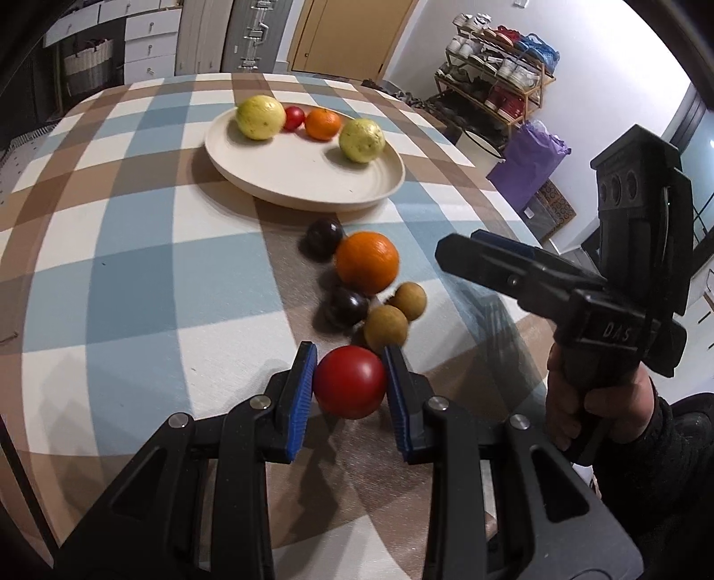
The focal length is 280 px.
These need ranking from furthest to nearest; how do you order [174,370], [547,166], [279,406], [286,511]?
1. [547,166]
2. [174,370]
3. [286,511]
4. [279,406]

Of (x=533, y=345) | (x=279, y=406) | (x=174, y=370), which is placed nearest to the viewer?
(x=279, y=406)

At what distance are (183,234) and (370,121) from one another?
239mm

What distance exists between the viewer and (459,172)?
0.43 m

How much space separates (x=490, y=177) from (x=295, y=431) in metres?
1.75

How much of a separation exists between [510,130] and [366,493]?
1867mm

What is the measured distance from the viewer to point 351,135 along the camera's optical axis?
284mm

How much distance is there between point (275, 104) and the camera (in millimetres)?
254

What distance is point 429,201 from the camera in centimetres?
33.1

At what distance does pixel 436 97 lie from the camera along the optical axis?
172.8 centimetres

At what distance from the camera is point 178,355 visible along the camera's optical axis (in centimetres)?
14.0

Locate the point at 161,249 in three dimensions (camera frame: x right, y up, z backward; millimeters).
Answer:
(-144, 23, -174)

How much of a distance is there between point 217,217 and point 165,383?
5.48 inches

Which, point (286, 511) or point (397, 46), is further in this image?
point (397, 46)

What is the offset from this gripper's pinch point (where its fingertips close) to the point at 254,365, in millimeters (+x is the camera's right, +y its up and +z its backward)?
(-58, -18, -25)

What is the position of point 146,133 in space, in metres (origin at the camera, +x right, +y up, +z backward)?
(-0.263, 0.190, -0.244)

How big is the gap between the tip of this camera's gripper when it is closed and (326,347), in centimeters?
5.1

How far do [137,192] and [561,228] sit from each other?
193.9cm

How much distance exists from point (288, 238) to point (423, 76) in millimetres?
2729

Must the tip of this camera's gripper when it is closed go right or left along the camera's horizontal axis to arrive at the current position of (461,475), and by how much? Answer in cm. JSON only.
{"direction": "right", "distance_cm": 2.6}

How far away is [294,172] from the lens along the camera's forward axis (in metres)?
0.27

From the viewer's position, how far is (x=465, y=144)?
1327mm

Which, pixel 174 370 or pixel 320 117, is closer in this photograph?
pixel 174 370

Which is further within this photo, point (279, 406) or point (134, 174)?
point (134, 174)

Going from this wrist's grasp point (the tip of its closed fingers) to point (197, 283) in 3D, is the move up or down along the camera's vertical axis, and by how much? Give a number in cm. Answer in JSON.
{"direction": "up", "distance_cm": 3.2}

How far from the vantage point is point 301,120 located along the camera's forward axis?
309 millimetres

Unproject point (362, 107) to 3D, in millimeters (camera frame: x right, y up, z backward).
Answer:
(26, 344, -473)
